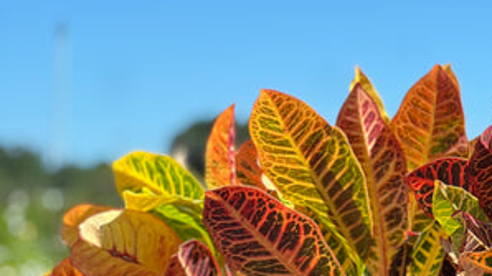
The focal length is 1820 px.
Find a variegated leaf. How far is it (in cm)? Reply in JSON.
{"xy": [378, 176], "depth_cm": 156.7}
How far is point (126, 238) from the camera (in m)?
1.57
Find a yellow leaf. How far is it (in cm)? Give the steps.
Location: (124, 248)
Edge pixels: (71, 247), (177, 248)
Size in pixels = √((177 - 71)² + (248 - 247)²) = 106 px
Real size ≈ 9.1 cm
Distance from the camera = focal length × real size / size in pixels = 1820 × 9.1 / 106 = 156.2 cm
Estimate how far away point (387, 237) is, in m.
1.57
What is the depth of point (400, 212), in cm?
156.3
